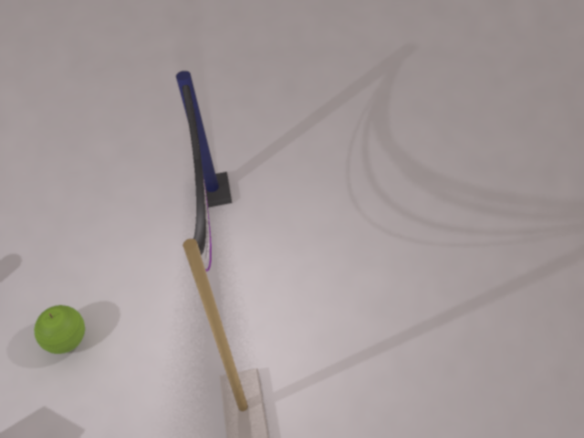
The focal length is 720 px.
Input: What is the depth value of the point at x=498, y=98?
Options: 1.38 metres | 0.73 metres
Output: 1.38 metres
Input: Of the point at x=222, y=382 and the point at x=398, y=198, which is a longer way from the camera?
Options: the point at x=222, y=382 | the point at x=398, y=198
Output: the point at x=398, y=198
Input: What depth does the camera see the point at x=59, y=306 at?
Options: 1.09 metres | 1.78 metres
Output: 1.09 metres
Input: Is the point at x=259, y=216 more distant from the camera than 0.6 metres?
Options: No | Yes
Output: Yes
